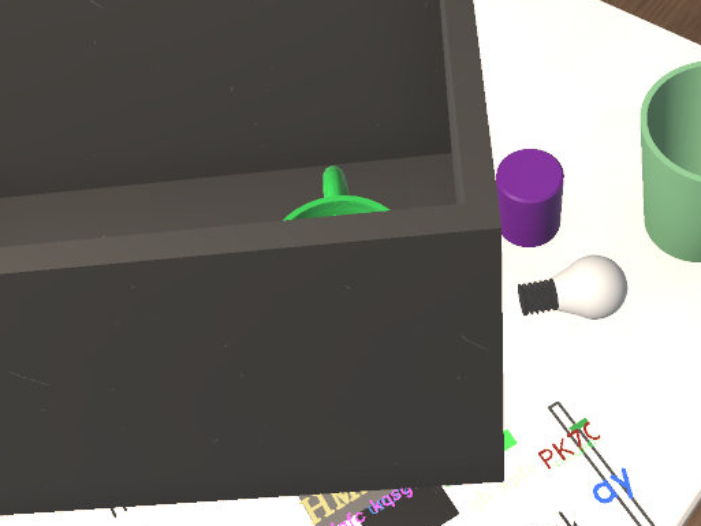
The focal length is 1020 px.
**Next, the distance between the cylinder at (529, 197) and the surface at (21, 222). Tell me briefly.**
Roughly 291 mm.

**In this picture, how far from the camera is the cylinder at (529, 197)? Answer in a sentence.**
It's roughly 504 mm from the lens.

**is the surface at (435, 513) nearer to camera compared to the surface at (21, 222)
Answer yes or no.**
yes

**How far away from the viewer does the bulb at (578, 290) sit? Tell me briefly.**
Roughly 494 mm.

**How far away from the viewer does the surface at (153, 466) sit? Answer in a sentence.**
The depth is 449 mm.

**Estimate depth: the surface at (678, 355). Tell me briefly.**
Roughly 499 mm.

